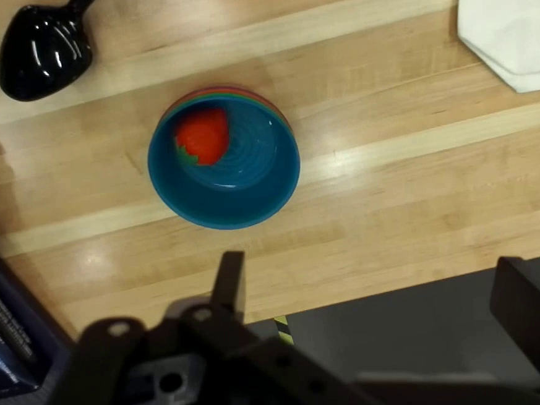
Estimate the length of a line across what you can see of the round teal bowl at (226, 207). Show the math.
Actual size ~ 12.3 cm
Edges: (223, 86), (223, 229)
Apparent size = 229 - 86 = 143 px
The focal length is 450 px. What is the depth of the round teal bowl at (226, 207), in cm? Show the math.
Depth = focal length * actual size / apparent size = 450 * 12.3 / 143 = 38.7 cm
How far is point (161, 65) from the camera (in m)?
0.378
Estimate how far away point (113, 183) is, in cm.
43.2
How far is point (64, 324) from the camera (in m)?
0.522
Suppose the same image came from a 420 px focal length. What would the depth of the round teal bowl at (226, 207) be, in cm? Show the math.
Depth = focal length * actual size / apparent size = 420 * 12.3 / 143 = 36.1 cm
